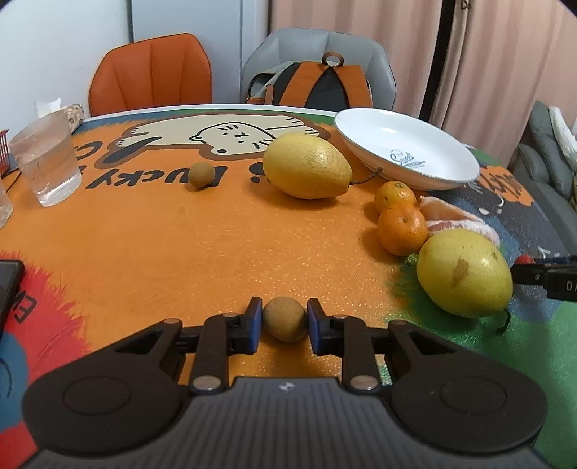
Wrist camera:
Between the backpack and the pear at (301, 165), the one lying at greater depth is the backpack.
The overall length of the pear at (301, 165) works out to 0.08 metres.
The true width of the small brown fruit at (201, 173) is 0.03 metres.
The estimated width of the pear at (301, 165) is 0.06 metres.
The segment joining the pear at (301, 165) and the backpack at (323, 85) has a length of 0.57 metres.
